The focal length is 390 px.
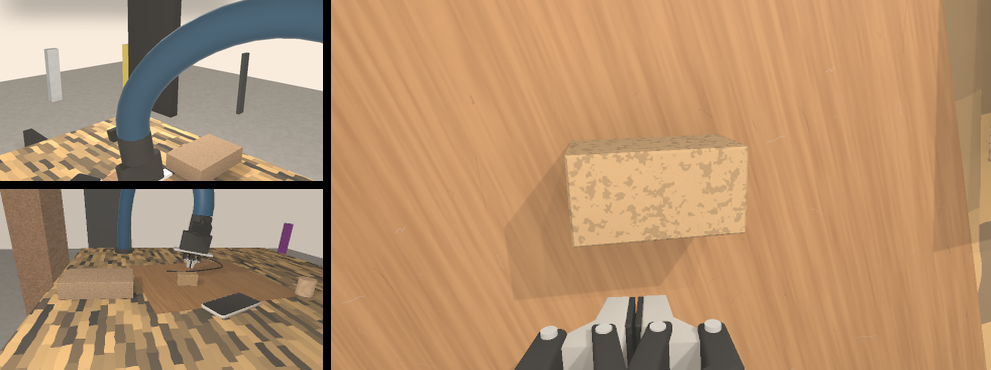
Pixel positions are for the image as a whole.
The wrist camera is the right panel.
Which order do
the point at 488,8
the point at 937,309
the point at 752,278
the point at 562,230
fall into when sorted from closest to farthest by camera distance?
the point at 488,8 < the point at 562,230 < the point at 752,278 < the point at 937,309

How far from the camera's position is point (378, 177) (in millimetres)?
152

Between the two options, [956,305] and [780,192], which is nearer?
[780,192]

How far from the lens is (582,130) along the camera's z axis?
159 mm

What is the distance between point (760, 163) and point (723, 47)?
0.172ft

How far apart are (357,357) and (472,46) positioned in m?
0.14

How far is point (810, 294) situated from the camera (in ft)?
0.64

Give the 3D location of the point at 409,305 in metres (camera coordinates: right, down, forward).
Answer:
(-0.106, 0.051, 0.166)

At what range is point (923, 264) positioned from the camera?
0.20 metres

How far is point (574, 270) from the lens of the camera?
0.17m

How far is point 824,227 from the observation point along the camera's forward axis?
18.8cm

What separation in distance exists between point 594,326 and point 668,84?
0.10 metres

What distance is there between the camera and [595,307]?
0.18 meters

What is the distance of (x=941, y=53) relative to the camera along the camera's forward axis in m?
0.17

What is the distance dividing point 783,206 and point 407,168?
15.9 centimetres

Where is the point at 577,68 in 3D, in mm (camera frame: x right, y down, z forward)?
(-33, -46, 153)

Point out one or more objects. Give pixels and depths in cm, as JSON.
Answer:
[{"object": "box", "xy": [655, 188], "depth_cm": 13.3}]
